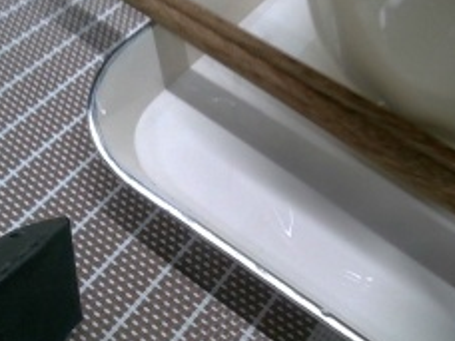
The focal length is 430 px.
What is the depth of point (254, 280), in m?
0.11
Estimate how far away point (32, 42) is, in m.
0.14
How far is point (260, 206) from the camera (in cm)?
11.6
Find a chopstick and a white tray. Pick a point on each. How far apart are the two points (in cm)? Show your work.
Chopstick: at (430, 168), depth ~ 10.0 cm
White tray: at (388, 268), depth ~ 11.1 cm
Offset across the image ~ 2.5 cm
Depth offset = 11.1 - 10.0 = 1.1 cm
Total distance = sqrt(offset across the image**2 + depth offset**2) = sqrt(2.5**2 + 1.1**2) = 2.7 cm
